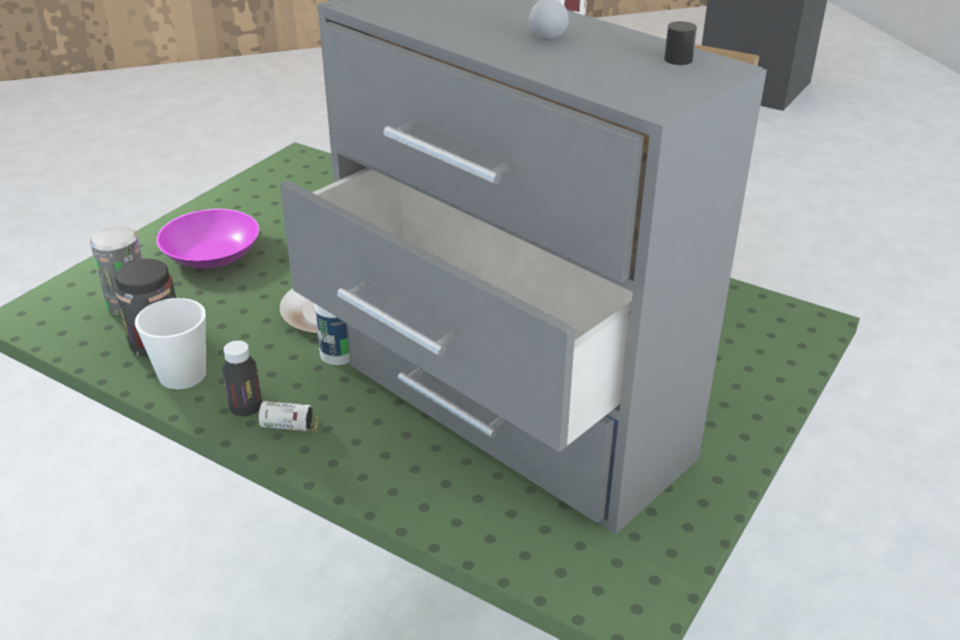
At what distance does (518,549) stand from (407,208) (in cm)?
45.5

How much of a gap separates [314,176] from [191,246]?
0.304m

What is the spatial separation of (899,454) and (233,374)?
62.90 inches

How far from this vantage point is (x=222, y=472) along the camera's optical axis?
2.211 metres

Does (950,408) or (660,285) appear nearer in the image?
(660,285)

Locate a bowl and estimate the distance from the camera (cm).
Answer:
[208, 237], 168.1 cm

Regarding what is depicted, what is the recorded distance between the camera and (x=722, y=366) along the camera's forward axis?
1.416 m

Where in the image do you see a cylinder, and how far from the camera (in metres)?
[680,43], 0.968 metres

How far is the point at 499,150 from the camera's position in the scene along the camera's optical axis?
100.4 centimetres

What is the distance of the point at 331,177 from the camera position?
186.9 cm

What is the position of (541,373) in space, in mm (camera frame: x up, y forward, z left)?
(-52, 980, -59)

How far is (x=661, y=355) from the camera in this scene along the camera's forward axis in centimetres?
105.7

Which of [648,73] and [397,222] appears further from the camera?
[397,222]

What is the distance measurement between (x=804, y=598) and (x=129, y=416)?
129.5 cm

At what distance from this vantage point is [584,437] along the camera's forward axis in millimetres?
1107

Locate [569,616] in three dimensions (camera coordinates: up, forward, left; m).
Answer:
(-0.312, 1.070, -0.094)

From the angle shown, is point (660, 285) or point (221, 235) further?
point (221, 235)

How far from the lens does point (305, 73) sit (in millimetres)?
4038

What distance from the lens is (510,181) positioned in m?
1.012
